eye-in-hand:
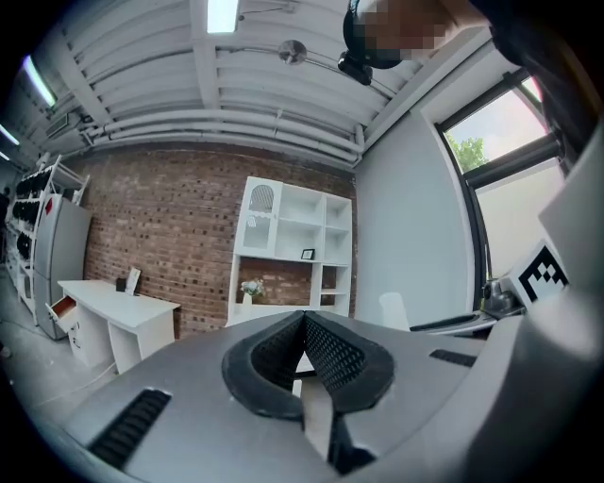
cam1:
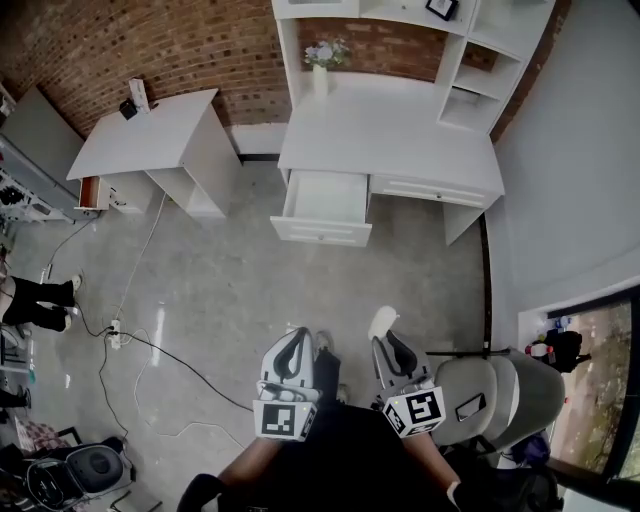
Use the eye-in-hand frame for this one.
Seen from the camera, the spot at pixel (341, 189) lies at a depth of 1.85 meters.
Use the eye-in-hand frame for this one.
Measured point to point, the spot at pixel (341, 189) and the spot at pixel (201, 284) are 1.98 meters apart.
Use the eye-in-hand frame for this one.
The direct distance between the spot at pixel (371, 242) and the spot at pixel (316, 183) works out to 1.00 meters.
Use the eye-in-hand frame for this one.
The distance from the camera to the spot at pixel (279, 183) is 1.19 meters.
